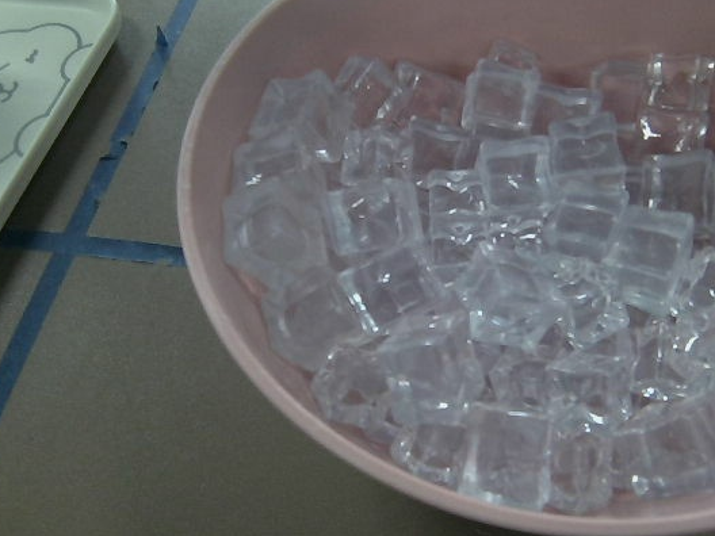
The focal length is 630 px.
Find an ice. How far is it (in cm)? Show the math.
Pixel: (508, 463)
Opposite edges: (467, 451), (549, 464)
Size in the image = √((549 - 467)² + (464 - 451)²) = 83 px
Physical size ≈ 2.1 cm
Depth = focal length × physical size / size in the image = 630 × 2.1 / 83 = 15.9 cm
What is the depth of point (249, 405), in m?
0.235
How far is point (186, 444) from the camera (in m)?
0.228
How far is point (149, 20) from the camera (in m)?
0.341
